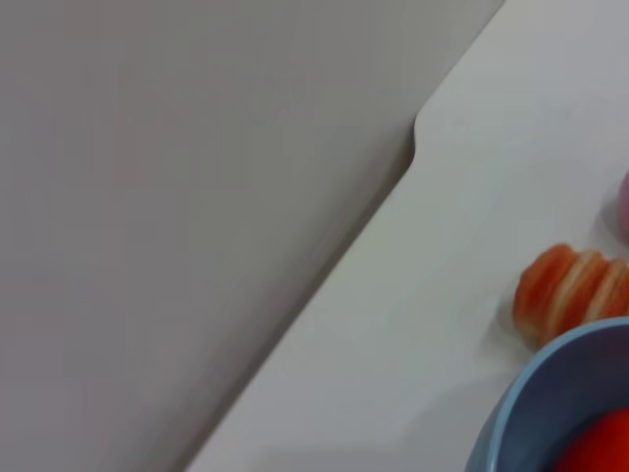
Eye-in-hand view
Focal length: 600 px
**Question:** In this picture, how far from the camera is the surface at <570, 152> (millimeters)?
**Answer:** 400

**Question:** depth from camera for the surface at <502, 29>
Measure in millimeters.
**Answer:** 499

**Question:** is the surface at <543, 192> further away than 300 millimetres from cam
Return a boolean.
**Answer:** True

**Question:** What depth would a depth sensor at the camera report for the surface at <428, 410> (millimeters)?
**Answer:** 317

**Question:** Depth of the surface at <483, 228> from the viewer (millimeters)?
**Answer:** 380

